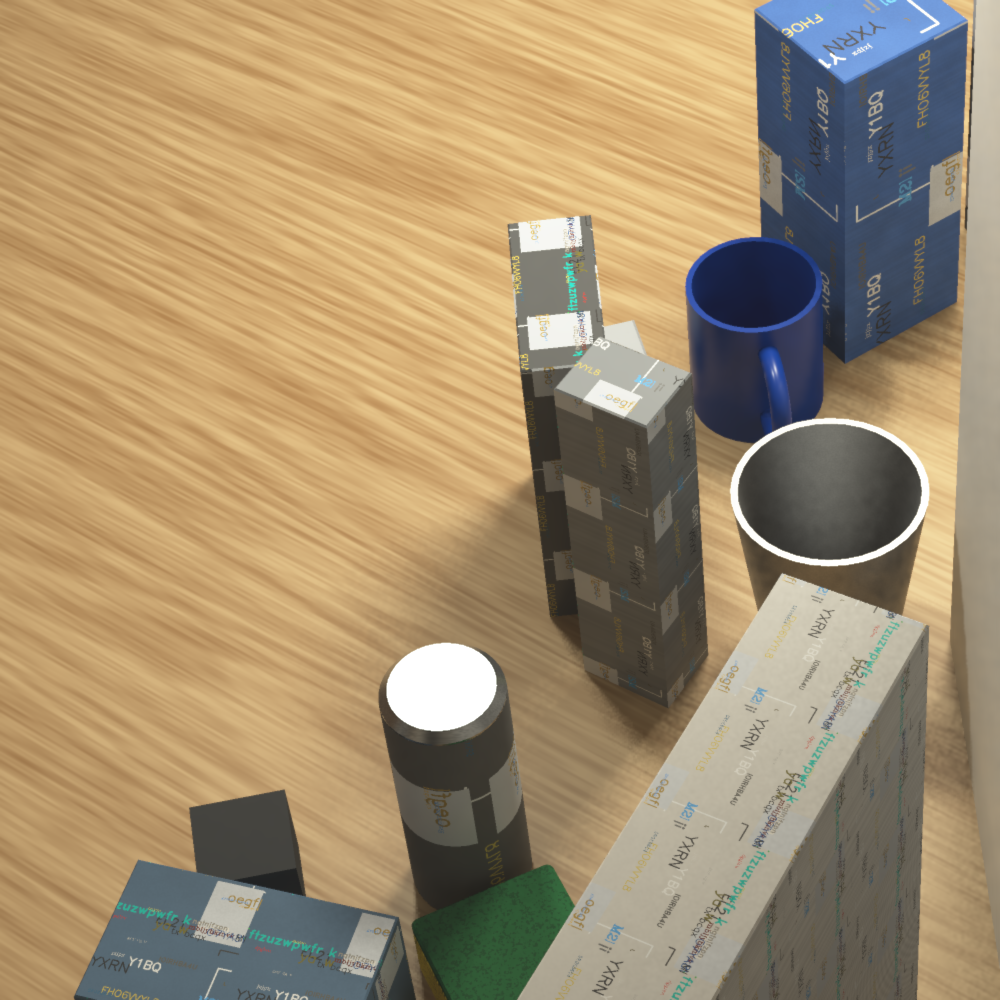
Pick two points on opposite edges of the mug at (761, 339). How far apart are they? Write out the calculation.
True span ≈ 6.5 cm
Opposite edges: (688, 340), (822, 339)
Span in pixels = √((822 - 688)² + (340 - 339)²) = 134 px
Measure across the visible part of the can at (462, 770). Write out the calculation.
True span ≈ 5.2 cm
Opposite edges: (394, 784), (517, 760)
Span in pixels = √((517 - 394)² + (784 - 760)²) = 125 px
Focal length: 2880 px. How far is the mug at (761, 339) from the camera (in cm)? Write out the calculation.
Depth = focal length · true span / span in pixels = 2880 · 6.5 / 134 = 139.7 cm
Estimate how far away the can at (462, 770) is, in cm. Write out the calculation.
Depth = focal length · true span / span in pixels = 2880 · 5.2 / 125 = 119.8 cm
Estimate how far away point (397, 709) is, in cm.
116.9
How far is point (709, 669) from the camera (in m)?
1.338
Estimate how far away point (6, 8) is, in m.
1.717
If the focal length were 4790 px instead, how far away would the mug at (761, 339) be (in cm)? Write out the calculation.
Depth = focal length · true span / span in pixels = 4790 · 6.5 / 134 = 232.4 cm
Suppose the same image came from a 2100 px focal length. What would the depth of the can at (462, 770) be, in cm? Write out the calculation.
Depth = focal length · true span / span in pixels = 2100 · 5.2 / 125 = 87.4 cm
